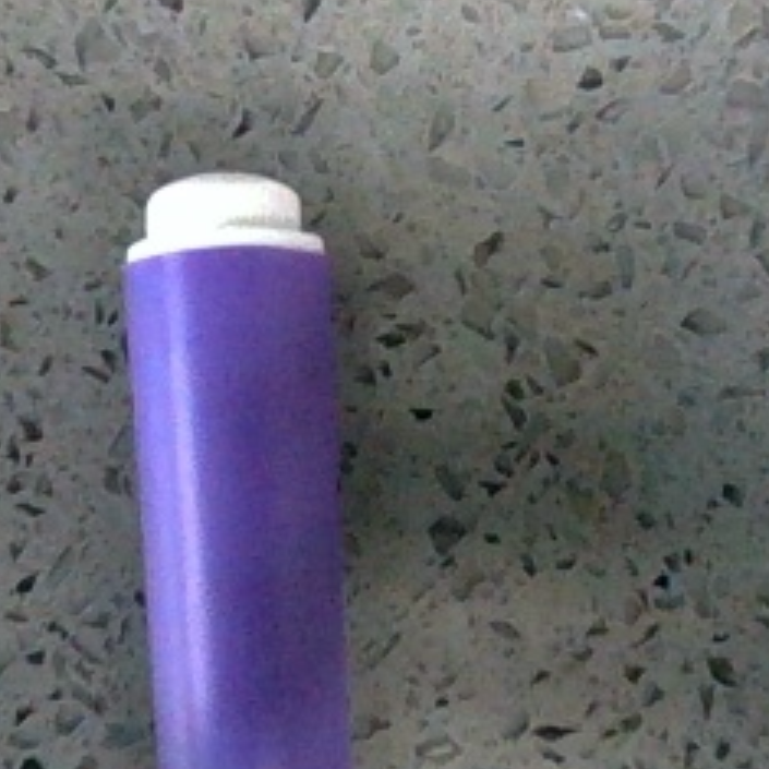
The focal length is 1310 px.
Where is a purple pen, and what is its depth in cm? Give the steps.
Position in the image: (230, 312)
Edges: (162, 765), (348, 753)
Span in pixels = sqrt((348 - 162)^2 + (765 - 753)^2) = 186 px
Actual span ≈ 1.5 cm
Depth = focal length * actual span / span in pixels = 1310 * 1.5 / 186 = 10.6 cm
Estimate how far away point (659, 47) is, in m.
0.106
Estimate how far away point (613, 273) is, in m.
0.108
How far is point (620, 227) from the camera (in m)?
0.108
